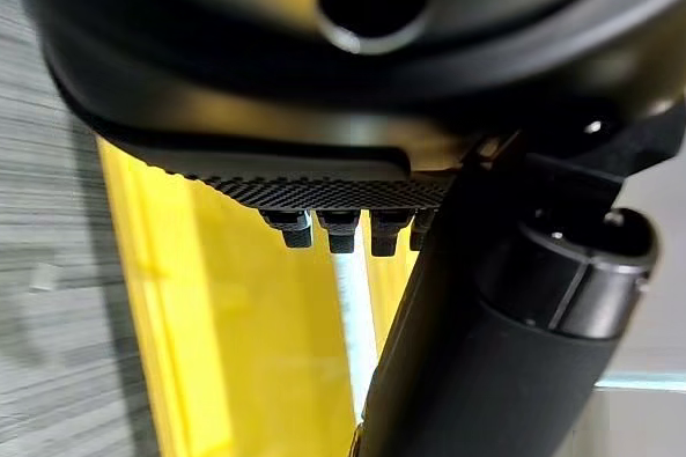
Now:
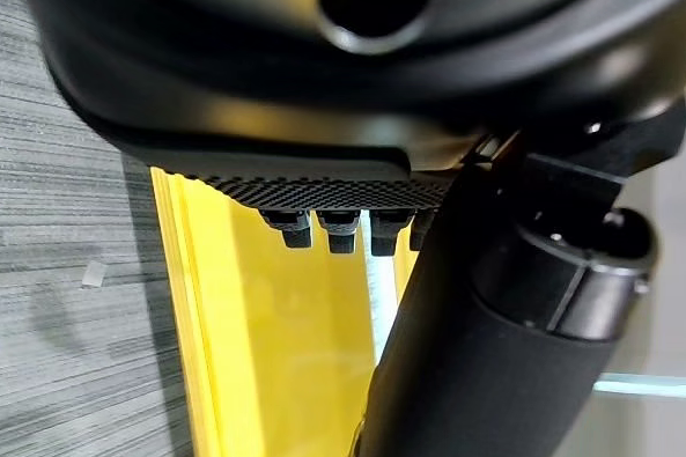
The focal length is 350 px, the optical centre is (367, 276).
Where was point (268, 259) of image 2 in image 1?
[237, 258]
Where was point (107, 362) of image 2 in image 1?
[61, 371]
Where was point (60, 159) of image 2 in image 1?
[5, 153]
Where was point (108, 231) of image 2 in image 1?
[59, 232]
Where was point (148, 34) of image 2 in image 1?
on the gripper
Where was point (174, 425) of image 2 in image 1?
[138, 436]
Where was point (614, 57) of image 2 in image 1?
on the gripper
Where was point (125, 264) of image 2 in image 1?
[79, 266]
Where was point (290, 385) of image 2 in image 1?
[263, 388]
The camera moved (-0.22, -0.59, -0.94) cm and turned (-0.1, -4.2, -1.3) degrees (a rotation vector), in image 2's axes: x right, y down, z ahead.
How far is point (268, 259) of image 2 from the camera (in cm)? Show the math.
Match in image 1: (237, 258)
Lens distortion: small
Without the rotation = (237, 258) rotated by (0.1, 4.2, 1.3) degrees = (266, 255)
Disparity in y = 255 - 259 = -4 px, too small to triangulate
Depth by eye ≈ 65.0 cm
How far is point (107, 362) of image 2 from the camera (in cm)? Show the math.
Match in image 1: (61, 371)
Lens distortion: small
Without the rotation = (61, 371) rotated by (0.1, 4.2, 1.3) degrees = (102, 359)
Disparity in x = 102 - 107 = -5 px, too small to triangulate
Depth by eye ≈ 60.1 cm
